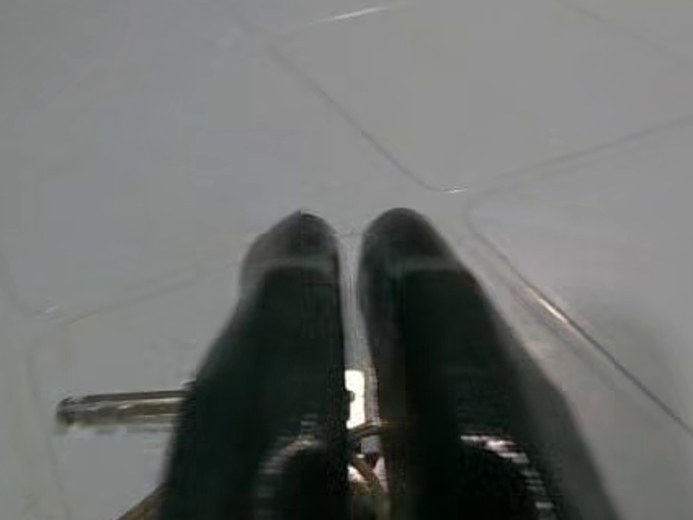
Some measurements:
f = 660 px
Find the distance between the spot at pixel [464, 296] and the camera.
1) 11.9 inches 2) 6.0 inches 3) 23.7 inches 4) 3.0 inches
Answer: 4
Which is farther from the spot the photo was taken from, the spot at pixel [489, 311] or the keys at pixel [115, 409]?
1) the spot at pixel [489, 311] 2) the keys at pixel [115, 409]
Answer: 2
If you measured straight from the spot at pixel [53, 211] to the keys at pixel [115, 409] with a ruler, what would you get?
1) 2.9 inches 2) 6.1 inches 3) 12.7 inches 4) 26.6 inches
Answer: 1
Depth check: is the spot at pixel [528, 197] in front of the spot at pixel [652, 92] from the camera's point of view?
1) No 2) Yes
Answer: 2
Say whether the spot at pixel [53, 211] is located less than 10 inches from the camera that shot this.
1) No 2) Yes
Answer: 2
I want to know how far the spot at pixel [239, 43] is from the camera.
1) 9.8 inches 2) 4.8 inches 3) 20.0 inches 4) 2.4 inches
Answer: 1
